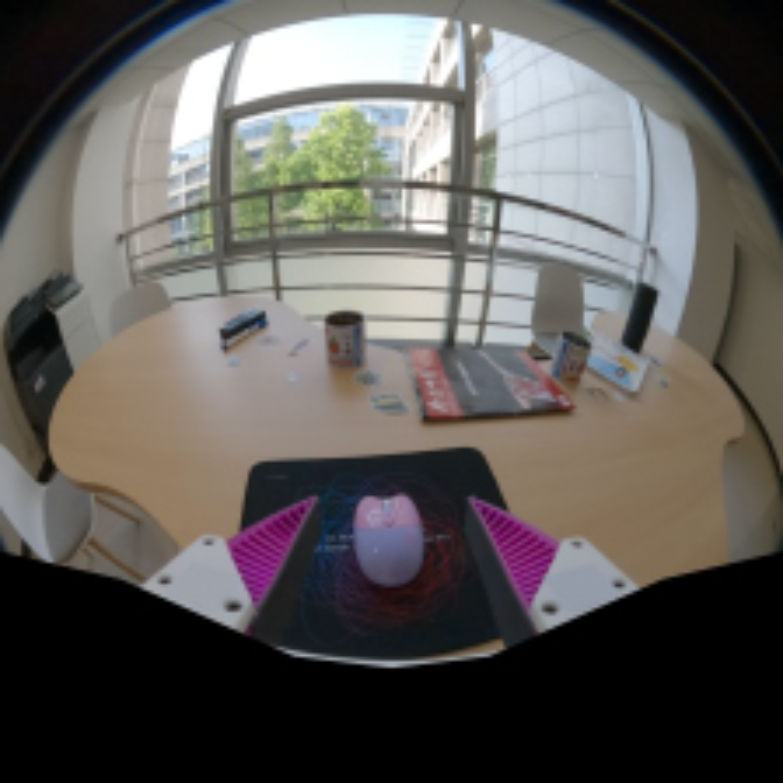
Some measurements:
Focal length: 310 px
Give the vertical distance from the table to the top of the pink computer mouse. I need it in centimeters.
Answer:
Roughly 4.1 centimeters.
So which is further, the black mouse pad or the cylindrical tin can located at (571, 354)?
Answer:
The cylindrical tin can.
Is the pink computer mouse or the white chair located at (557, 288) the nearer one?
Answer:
The pink computer mouse.
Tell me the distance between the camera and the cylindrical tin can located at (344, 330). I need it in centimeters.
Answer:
Roughly 49.9 centimeters.
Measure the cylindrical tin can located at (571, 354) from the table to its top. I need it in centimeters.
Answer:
Roughly 8.4 centimeters.
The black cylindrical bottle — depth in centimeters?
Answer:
Roughly 61.5 centimeters.
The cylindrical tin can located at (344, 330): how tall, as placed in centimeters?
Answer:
Roughly 8.3 centimeters.
